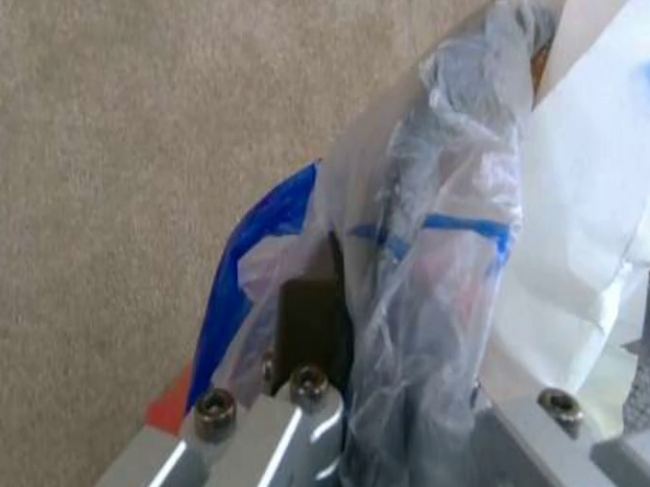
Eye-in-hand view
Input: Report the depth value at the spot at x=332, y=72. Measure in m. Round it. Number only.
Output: 0.61
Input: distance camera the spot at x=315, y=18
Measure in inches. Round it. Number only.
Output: 24
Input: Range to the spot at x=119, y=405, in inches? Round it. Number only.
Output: 15
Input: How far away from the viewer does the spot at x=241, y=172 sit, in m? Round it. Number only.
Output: 0.50
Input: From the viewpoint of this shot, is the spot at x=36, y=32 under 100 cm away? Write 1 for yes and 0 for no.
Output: 1
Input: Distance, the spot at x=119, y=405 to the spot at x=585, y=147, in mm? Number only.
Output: 385
